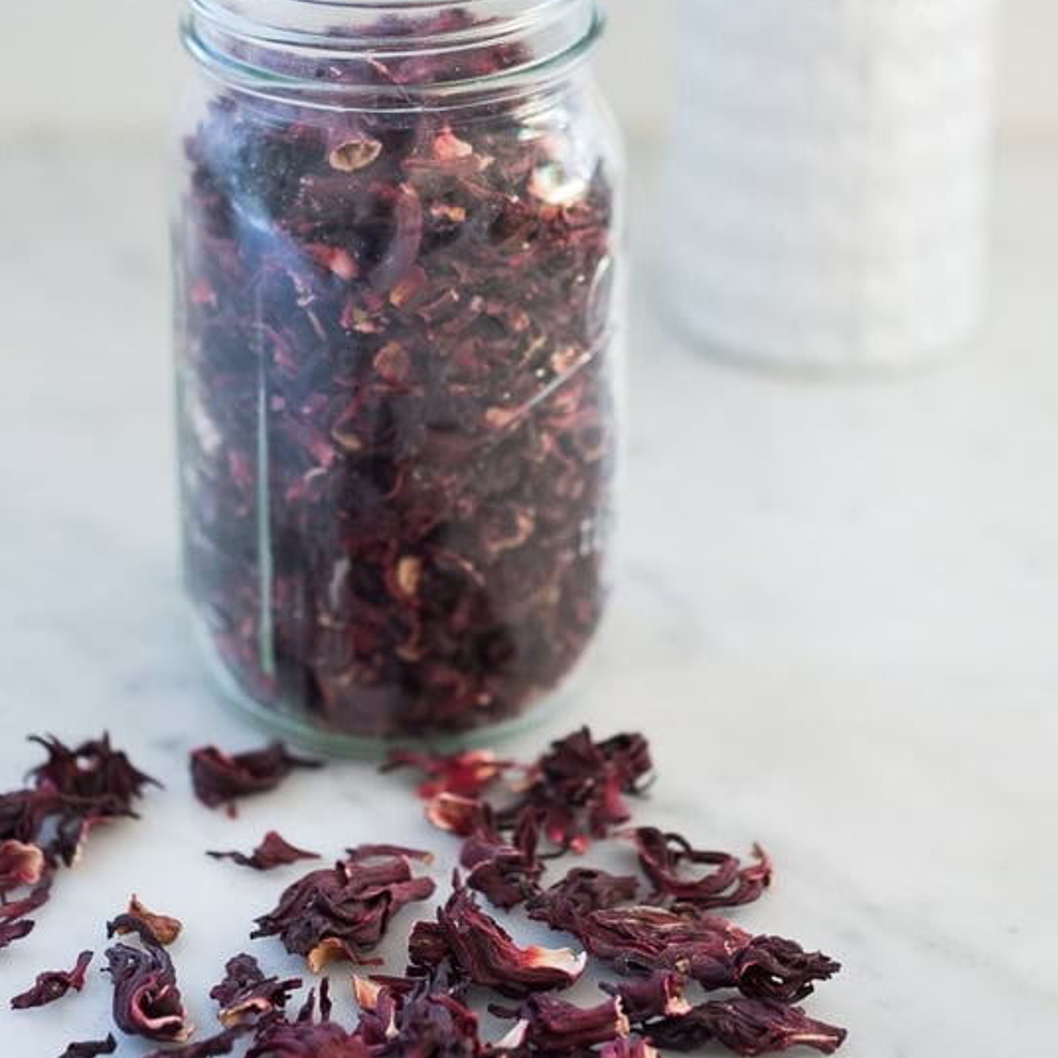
> From the image, estimate how long the crumbled flower fragment at (346, 905) really is. [inches]
1.4 in
> Estimate how far from the lens the crumbled flower fragment at (346, 905) is. [inches]
31.5 in
